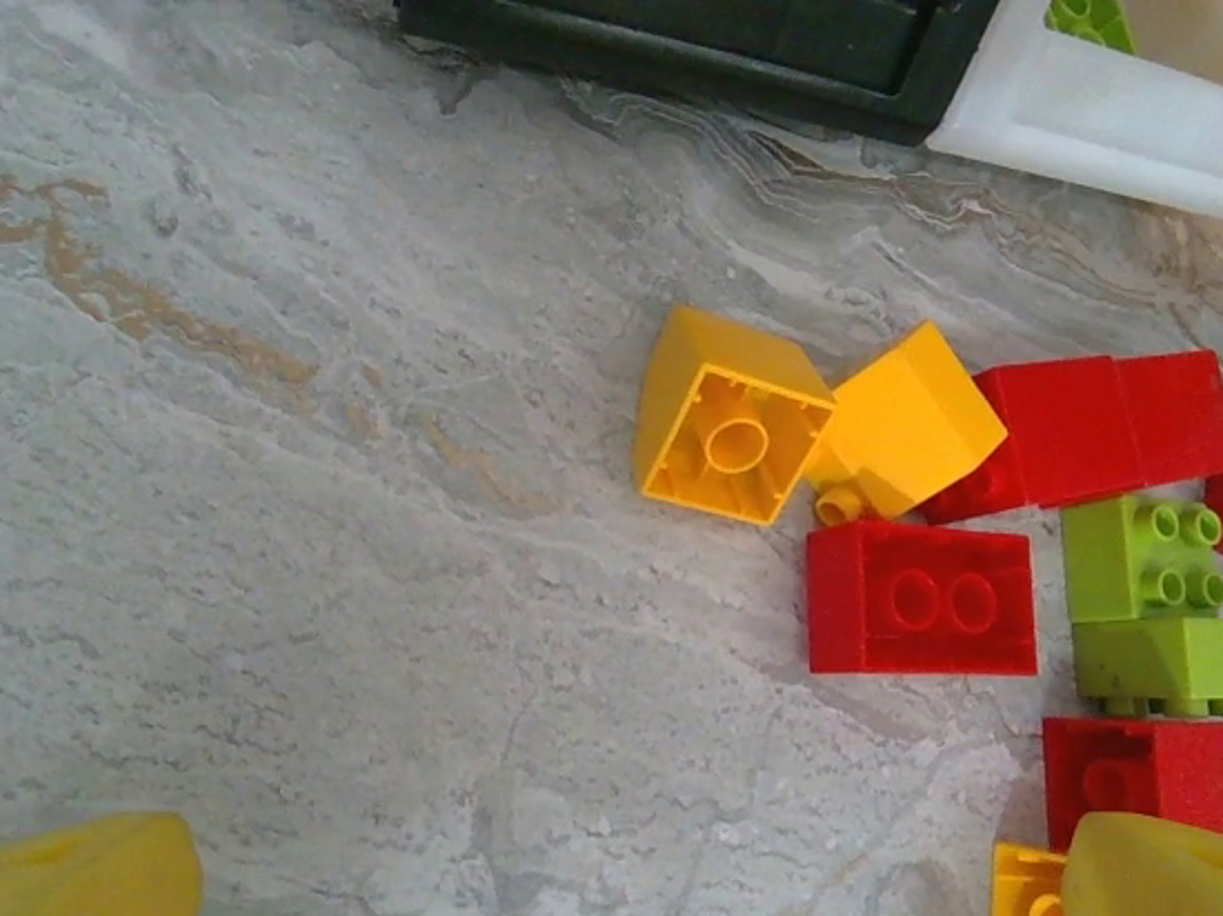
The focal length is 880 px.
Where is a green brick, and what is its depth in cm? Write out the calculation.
Pixel: (1137, 554)
Endpoints: (1066, 561), (1213, 553)
Size in pixels = √((1213 - 1066)² + (561 - 553)²) = 147 px
Real size ≈ 3.7 cm
Distance from the camera = focal length · real size / size in pixels = 880 · 3.7 / 147 = 22.1 cm
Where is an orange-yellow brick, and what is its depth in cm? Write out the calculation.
Pixel: (915, 427)
Endpoints: (817, 486), (971, 381)
Size in pixels = √((971 - 817)² + (486 - 381)²) = 186 px
Real size ≈ 4.0 cm
Distance from the camera = focal length · real size / size in pixels = 880 · 4.0 / 186 = 18.9 cm
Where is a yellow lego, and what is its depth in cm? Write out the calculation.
Pixel: (737, 405)
Endpoints: (700, 509), (759, 331)
Size in pixels = √((759 - 700)² + (509 - 331)²) = 188 px
Real size ≈ 4.0 cm
Distance from the camera = focal length · real size / size in pixels = 880 · 4.0 / 188 = 18.7 cm
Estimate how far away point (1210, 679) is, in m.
0.202
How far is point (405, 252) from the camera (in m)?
0.179
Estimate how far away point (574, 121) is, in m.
0.198
